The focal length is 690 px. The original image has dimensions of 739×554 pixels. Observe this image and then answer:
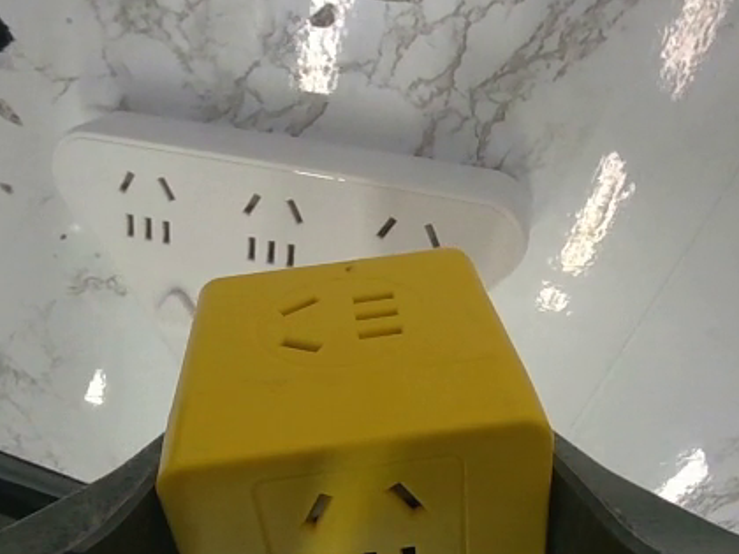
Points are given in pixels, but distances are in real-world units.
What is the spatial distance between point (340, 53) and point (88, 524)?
0.162 meters

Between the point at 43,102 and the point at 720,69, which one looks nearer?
the point at 720,69

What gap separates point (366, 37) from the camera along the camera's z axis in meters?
0.207

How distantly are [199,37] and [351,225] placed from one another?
0.255ft

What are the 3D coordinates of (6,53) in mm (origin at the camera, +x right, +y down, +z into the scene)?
(-124, -76, 240)

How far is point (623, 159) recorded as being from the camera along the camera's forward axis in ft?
0.679

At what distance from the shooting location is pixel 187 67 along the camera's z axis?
0.226 meters

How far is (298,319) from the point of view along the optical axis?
12.7 centimetres

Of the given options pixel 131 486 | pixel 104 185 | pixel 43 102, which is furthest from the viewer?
pixel 43 102

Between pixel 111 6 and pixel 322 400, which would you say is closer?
pixel 322 400

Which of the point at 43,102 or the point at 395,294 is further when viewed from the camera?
the point at 43,102

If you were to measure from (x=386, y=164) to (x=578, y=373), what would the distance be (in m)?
0.110

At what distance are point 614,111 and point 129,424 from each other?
26.6cm

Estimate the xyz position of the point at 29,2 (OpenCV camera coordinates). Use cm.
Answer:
(-10.9, -8.8, 22.7)

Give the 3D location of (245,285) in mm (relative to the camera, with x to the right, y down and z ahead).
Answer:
(-25, 2, 140)

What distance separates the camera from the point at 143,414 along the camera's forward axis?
332 millimetres

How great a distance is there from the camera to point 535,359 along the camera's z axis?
256 millimetres

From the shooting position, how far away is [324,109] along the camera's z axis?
0.729ft

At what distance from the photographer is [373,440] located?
9.7cm

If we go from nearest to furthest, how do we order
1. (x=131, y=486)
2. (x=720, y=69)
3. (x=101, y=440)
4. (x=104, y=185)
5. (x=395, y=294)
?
(x=131, y=486) → (x=395, y=294) → (x=720, y=69) → (x=104, y=185) → (x=101, y=440)

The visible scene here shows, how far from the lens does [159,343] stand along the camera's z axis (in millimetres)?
301

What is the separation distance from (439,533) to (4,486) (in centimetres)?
38.4

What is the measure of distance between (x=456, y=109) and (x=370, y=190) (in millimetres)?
39
